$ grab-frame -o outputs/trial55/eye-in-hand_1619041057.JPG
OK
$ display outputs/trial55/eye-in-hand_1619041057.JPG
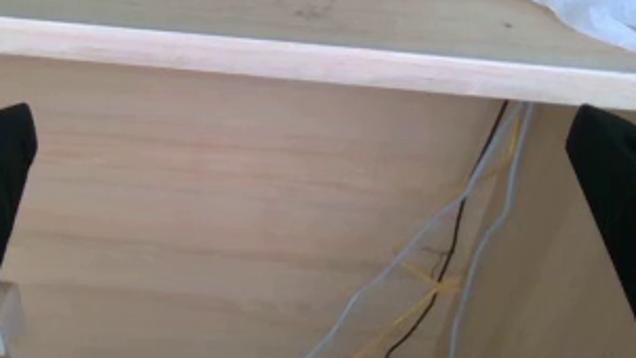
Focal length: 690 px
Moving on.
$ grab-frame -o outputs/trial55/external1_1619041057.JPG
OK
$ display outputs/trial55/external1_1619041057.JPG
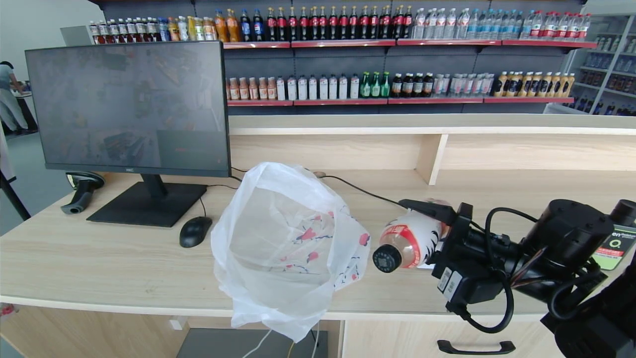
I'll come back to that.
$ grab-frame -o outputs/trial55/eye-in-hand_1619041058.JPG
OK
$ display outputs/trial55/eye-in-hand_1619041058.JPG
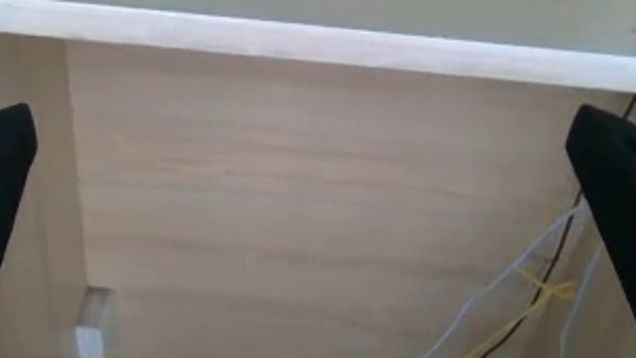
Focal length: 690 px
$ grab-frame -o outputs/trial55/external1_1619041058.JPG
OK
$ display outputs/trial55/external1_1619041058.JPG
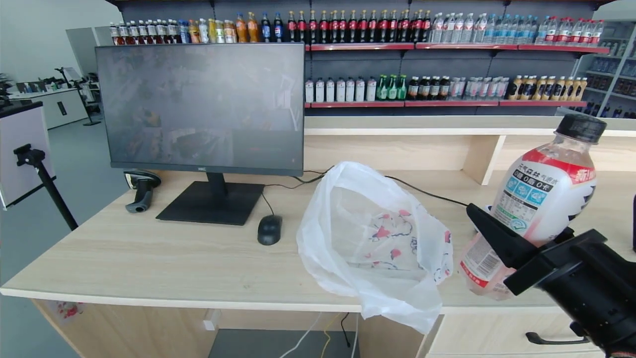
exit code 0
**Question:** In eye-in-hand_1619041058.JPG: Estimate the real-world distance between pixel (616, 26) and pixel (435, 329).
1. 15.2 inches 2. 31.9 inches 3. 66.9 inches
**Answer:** 2

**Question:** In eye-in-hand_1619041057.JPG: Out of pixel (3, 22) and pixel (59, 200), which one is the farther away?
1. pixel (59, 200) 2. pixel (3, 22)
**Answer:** 1

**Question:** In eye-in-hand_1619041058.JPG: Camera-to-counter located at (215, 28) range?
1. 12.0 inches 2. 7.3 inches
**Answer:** 1

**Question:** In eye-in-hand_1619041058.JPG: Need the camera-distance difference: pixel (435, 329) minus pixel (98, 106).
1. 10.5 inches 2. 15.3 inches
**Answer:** 1

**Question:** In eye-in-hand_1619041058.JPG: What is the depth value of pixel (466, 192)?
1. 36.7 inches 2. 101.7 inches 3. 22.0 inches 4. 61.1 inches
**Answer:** 1

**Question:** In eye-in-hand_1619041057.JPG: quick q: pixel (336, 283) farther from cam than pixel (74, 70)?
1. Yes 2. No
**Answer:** 1

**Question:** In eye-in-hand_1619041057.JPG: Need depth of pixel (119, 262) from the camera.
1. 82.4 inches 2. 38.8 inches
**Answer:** 2

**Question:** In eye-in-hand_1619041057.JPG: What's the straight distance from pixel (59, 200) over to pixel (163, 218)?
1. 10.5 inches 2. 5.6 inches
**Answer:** 2

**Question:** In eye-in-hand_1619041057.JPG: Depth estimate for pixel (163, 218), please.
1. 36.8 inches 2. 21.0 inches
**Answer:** 1

